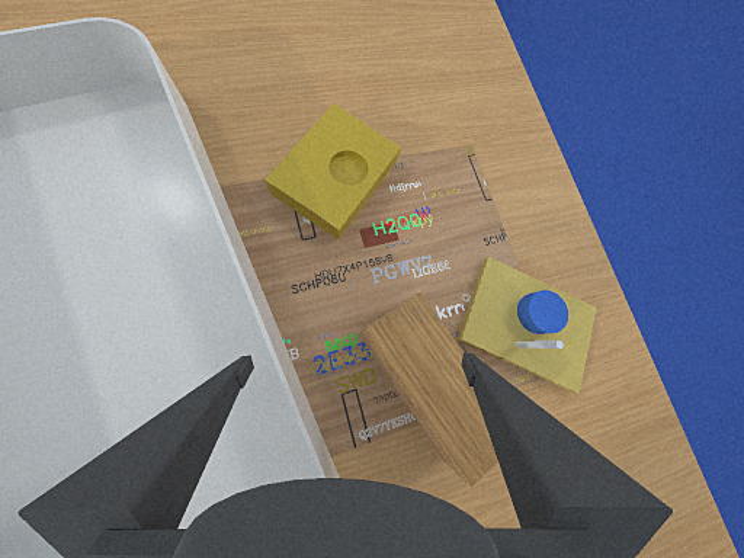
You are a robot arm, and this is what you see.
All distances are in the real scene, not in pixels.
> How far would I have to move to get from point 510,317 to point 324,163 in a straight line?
19.1cm
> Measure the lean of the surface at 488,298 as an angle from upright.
90°
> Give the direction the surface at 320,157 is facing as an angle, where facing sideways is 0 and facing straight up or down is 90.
90°
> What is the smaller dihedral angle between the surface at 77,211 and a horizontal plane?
0°
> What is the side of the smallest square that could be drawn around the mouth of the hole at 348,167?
3.1cm
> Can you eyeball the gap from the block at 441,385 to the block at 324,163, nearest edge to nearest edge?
7.0cm
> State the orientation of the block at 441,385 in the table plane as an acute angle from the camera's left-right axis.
55°
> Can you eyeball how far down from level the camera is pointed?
74°
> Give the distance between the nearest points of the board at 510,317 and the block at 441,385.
1.7cm
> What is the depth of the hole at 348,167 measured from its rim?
0.6cm
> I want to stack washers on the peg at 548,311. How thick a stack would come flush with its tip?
1.4cm
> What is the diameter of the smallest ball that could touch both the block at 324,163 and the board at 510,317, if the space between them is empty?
11.1cm
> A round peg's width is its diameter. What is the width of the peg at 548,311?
3.3cm
